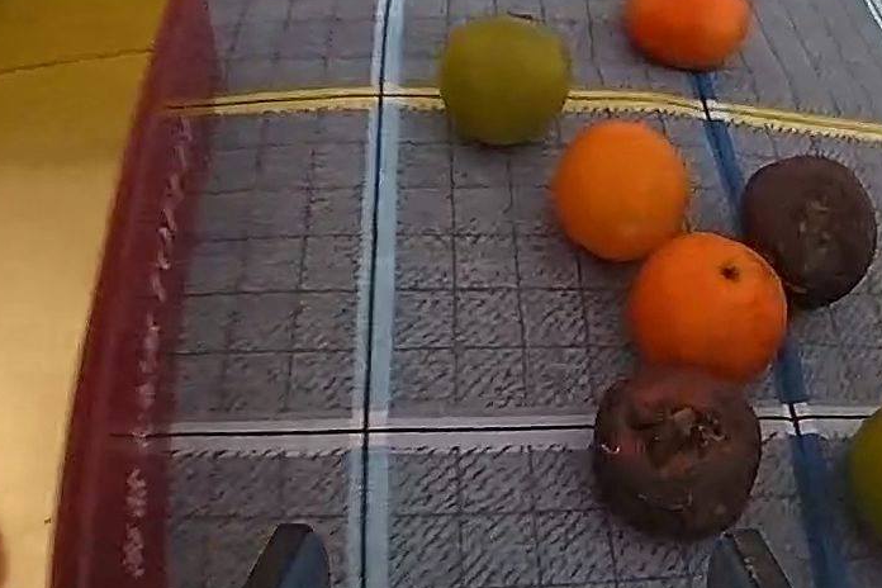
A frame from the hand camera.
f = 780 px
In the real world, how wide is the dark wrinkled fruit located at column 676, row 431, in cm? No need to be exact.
Approx. 4 cm
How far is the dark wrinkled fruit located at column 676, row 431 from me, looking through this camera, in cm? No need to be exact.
Approx. 15 cm
